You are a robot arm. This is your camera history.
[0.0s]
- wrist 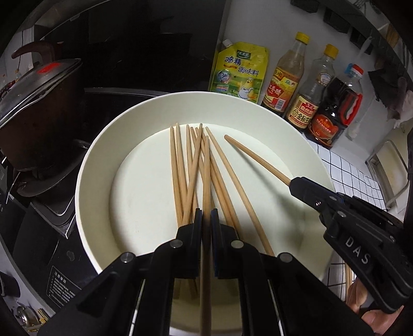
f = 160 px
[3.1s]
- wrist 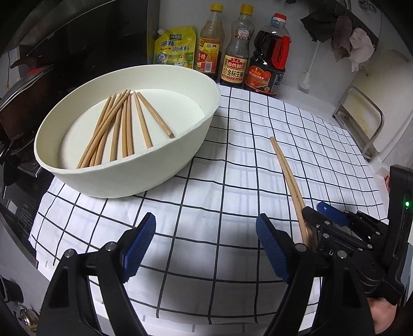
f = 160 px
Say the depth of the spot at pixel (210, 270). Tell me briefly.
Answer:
Approximately 136 mm.
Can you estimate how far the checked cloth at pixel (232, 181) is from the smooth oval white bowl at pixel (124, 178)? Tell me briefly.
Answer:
136 mm
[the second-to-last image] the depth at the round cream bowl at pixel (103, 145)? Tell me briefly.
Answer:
Approximately 150 mm.
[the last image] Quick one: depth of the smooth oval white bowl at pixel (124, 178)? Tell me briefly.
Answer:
The camera is 126 mm from the smooth oval white bowl at pixel (124, 178).
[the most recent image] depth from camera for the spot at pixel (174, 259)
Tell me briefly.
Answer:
That's 139 mm.
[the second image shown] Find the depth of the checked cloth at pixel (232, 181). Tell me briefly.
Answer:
Around 209 mm.
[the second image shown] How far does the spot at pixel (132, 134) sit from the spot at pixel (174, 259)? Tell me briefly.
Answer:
Just about 175 mm.
